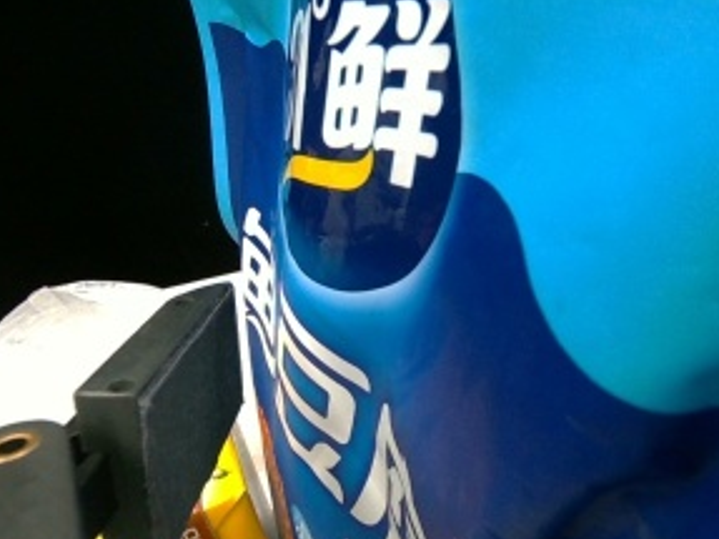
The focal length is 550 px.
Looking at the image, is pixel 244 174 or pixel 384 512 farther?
pixel 244 174

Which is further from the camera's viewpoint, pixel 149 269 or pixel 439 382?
pixel 149 269

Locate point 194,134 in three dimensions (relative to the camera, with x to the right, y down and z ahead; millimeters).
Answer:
(-320, -263, 1076)

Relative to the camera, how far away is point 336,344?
102mm

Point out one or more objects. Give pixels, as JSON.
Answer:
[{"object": "blue bag", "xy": [607, 287]}]

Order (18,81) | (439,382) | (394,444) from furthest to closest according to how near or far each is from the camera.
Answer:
(18,81) → (394,444) → (439,382)

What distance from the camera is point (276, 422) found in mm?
138

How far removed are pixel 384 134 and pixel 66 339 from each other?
0.752ft

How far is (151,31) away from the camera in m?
0.945

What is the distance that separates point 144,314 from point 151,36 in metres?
0.860

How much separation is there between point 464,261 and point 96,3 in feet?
3.373

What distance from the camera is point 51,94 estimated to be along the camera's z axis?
0.957 meters

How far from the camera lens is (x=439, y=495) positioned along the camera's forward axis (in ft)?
0.264

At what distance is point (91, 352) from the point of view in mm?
246

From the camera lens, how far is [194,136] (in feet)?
3.537

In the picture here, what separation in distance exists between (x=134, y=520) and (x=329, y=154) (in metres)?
0.061

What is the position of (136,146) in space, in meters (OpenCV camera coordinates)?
(-0.424, -0.234, 1.057)

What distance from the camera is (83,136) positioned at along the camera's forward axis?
101.8 cm
